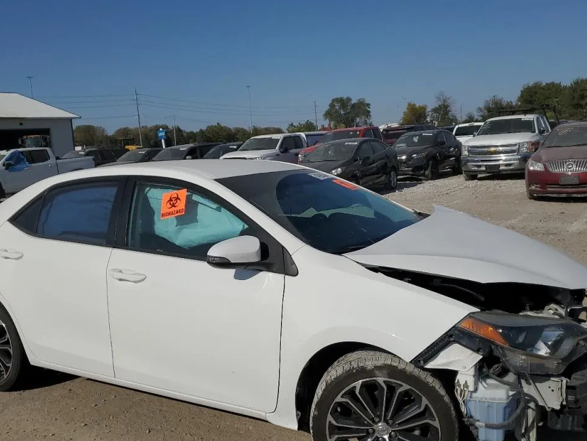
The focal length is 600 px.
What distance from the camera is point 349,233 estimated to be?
3.58 meters

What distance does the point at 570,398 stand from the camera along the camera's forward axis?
111 inches

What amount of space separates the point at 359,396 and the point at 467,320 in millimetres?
645

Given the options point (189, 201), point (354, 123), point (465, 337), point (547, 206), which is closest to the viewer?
point (465, 337)

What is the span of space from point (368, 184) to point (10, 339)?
533 inches

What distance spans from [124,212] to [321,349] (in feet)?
5.21

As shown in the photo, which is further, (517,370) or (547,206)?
(547,206)

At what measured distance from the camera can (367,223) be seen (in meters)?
3.81

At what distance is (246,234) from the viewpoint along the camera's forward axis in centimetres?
334

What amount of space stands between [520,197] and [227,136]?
61090 millimetres

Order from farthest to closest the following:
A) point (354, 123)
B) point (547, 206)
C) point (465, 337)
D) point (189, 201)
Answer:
point (354, 123), point (547, 206), point (189, 201), point (465, 337)

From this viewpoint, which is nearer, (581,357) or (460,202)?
(581,357)

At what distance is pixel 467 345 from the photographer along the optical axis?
272 cm

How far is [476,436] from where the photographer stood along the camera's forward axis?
284 cm

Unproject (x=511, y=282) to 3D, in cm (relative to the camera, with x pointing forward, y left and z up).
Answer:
(314, -113, -32)

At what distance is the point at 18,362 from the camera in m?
4.24

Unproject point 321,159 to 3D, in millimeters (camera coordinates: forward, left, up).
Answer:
(17079, -776, 1719)

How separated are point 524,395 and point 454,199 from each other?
11.9 m

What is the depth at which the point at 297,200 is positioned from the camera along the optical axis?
3741mm

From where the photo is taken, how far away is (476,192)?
1521 centimetres

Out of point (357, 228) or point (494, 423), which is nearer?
point (494, 423)

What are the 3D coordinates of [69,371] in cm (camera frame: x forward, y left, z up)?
(399, 149, -100)

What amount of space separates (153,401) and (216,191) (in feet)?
5.43
